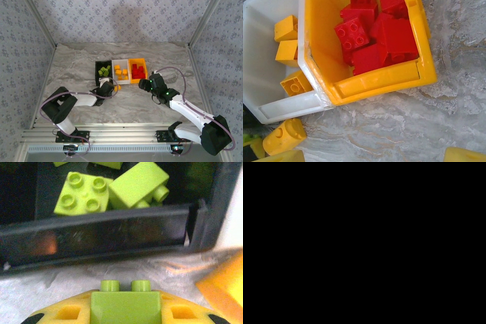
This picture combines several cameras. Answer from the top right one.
**Question:** How far away is the stray yellow brick at pixel 285,135 from the hand's fingertips in cm?
**Answer:** 19.8 centimeters

